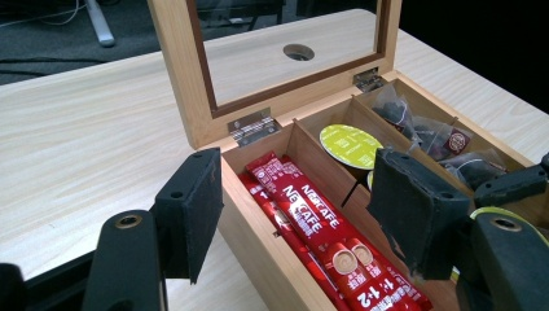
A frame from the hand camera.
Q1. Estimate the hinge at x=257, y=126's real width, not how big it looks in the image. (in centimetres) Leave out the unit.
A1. 1.9

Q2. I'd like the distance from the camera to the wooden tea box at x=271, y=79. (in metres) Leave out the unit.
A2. 0.221

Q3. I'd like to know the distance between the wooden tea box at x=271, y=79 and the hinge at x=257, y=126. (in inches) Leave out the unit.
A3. 1.5

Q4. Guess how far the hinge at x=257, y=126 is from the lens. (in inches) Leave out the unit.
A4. 8.5

